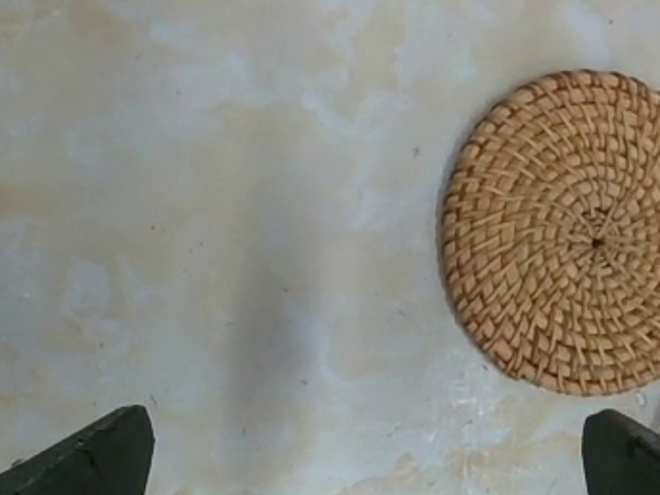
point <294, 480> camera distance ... 22.7 centimetres.
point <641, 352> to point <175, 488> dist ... 15.9 centimetres.
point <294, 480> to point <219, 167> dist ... 9.8 centimetres.
